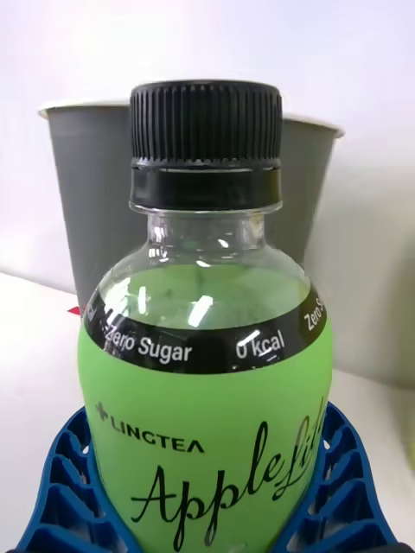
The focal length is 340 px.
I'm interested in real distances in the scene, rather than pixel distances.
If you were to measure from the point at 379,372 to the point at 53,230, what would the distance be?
46.1 cm

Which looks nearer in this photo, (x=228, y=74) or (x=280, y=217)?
(x=280, y=217)

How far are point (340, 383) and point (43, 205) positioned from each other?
0.447 meters

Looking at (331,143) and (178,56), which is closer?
(331,143)

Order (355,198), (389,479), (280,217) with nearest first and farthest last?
(280,217), (389,479), (355,198)

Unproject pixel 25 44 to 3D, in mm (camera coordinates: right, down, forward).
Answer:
(-214, -276, 398)

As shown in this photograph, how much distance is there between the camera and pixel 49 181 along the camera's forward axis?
0.460 meters

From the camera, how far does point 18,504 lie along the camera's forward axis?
0.680ft

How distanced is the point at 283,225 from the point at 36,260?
0.449 meters

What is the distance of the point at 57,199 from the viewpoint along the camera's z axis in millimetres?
466

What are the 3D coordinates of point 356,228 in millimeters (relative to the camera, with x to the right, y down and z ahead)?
(144, -47, 323)

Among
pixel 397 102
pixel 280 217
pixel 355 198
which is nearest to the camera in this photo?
pixel 280 217

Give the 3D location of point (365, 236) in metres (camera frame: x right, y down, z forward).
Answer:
(0.152, -0.039, 0.322)

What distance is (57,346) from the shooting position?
0.381 m

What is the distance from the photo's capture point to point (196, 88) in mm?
71

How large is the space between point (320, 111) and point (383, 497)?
12.12 inches

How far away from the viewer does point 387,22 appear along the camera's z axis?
26.3 cm

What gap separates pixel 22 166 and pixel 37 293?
0.188 metres

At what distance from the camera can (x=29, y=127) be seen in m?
0.440

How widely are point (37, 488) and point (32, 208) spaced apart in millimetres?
392

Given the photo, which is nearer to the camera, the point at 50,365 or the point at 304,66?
the point at 304,66

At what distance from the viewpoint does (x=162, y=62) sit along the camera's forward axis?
0.340m

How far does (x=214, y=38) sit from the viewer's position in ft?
1.031
